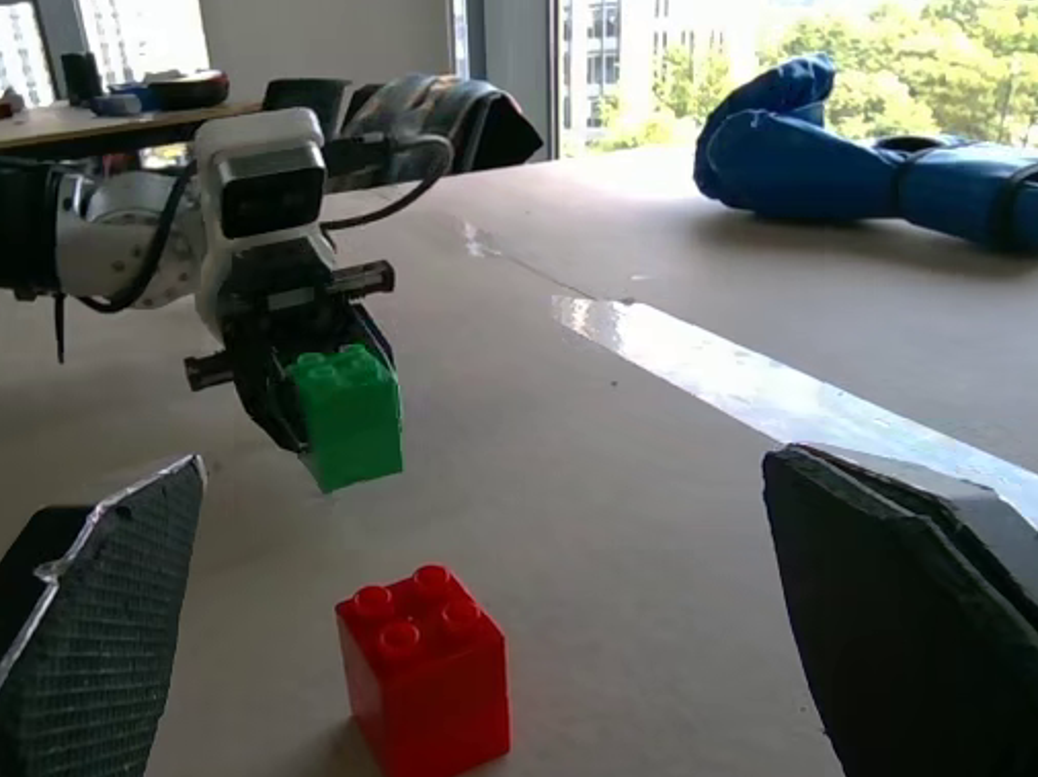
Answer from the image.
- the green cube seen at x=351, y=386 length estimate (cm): 4.6
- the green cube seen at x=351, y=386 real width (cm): 3.2
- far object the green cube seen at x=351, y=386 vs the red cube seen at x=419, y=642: green cube
